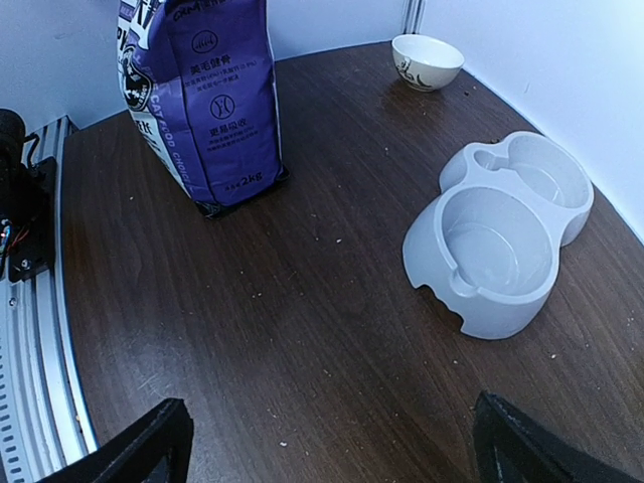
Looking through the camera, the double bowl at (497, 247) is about 33.8 cm away.
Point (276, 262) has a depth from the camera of 32.1 cm.
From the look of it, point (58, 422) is 21.3 cm from the camera.
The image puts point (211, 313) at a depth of 28.9 cm.
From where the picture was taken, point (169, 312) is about 28.5 cm away.
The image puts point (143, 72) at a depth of 20.6 cm.
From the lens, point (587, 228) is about 36.9 cm away.
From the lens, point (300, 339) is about 28.1 cm away.
